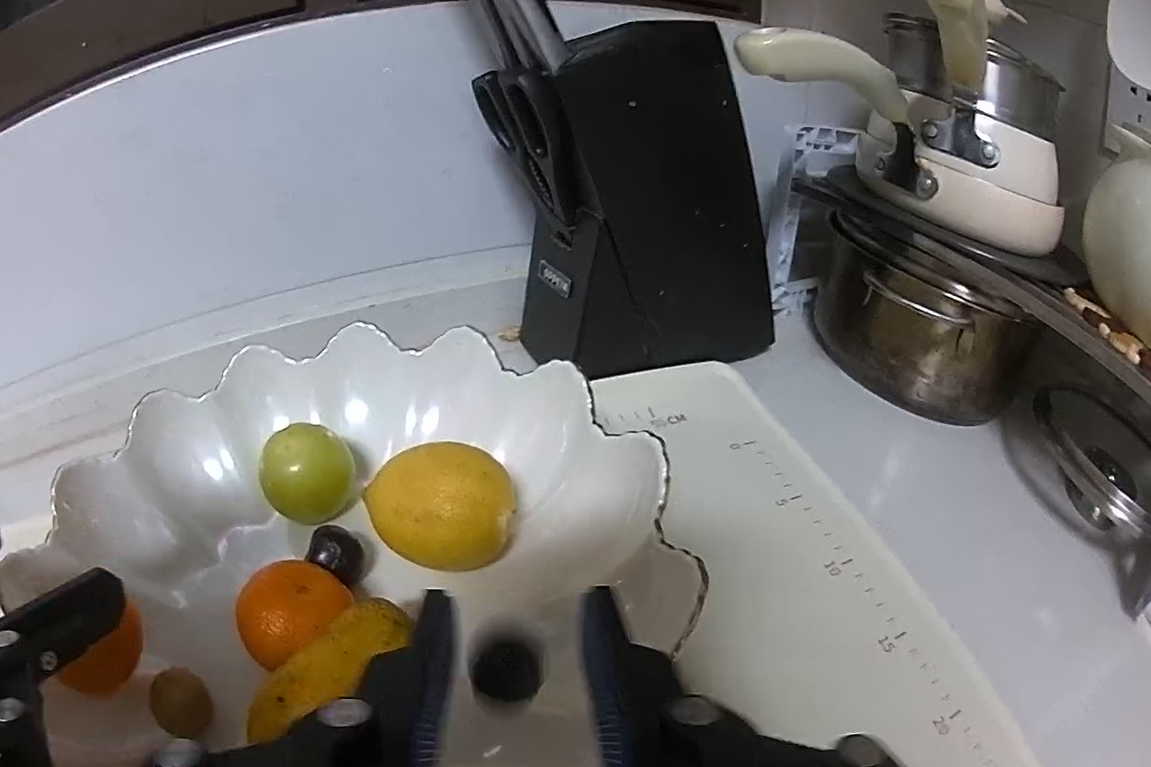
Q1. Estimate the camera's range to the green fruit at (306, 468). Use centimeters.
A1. It's 25.0 cm away.

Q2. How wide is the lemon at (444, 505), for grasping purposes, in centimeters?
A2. 6.2 cm

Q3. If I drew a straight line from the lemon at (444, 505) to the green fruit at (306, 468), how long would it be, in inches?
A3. The distance is about 3.0 in.

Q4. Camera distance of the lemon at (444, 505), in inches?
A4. The camera is 8.6 in from the lemon at (444, 505).

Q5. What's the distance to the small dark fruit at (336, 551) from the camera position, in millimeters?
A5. Around 231 mm.

